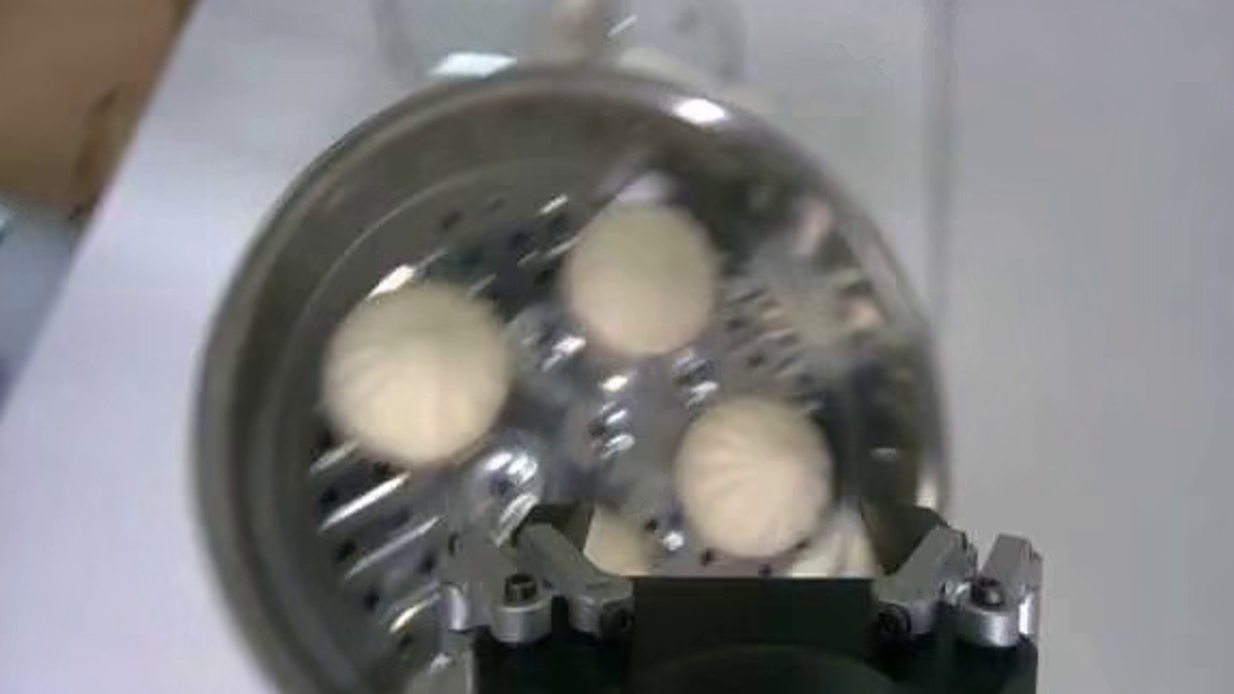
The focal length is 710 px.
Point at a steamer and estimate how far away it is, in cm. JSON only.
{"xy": [270, 378], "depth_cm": 27.1}
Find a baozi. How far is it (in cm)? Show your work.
Position in the image: (640, 279)
Edge pixels: (589, 224), (697, 332)
Apparent span = √((697 - 589)² + (332 - 224)²) = 153 px
True span ≈ 7.4 cm
Distance = focal length × true span / apparent span = 710 × 7.4 / 153 = 34.3 cm
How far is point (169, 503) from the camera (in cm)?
39.5
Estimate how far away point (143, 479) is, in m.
0.395
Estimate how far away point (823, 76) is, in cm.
64.7
